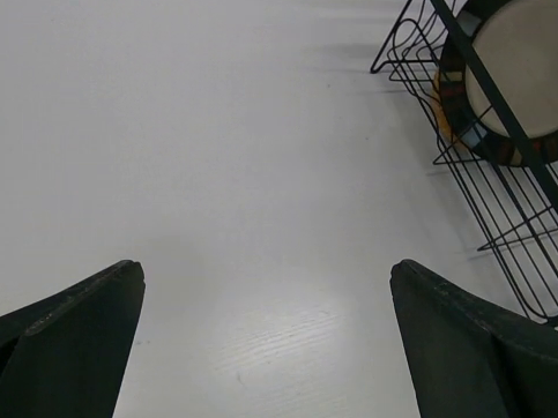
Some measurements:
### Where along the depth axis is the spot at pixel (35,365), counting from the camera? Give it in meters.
0.086m.

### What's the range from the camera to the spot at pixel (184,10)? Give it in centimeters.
The depth is 56.8cm.

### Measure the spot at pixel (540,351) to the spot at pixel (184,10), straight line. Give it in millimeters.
Approximately 589mm.

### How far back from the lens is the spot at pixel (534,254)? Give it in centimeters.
56.3cm.

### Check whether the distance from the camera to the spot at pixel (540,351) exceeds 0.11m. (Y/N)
N

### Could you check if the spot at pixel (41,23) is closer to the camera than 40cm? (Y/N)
N

